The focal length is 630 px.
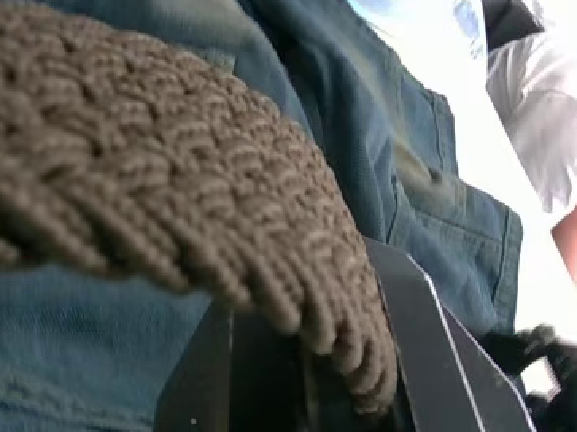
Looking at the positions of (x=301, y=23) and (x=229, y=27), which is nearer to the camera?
(x=229, y=27)

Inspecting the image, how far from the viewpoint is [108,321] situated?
193mm

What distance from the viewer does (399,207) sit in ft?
1.249

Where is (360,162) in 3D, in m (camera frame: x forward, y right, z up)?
(0.344, 0.039, 0.029)

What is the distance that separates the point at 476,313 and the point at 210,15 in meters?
0.257

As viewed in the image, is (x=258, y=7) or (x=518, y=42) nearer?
(x=258, y=7)

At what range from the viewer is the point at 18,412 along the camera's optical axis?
158 mm

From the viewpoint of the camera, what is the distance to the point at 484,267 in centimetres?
44.8

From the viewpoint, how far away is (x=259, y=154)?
61mm

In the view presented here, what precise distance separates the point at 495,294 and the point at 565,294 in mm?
244

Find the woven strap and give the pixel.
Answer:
[97,165]

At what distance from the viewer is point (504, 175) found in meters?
0.695

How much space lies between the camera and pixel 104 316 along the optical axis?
19.3 cm

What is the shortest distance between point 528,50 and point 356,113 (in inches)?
31.02

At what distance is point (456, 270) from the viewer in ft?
1.347

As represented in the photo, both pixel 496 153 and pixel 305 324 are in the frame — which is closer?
pixel 305 324

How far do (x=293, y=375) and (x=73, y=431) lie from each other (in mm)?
124

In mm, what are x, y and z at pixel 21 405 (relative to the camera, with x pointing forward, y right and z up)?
(159, -69, -49)
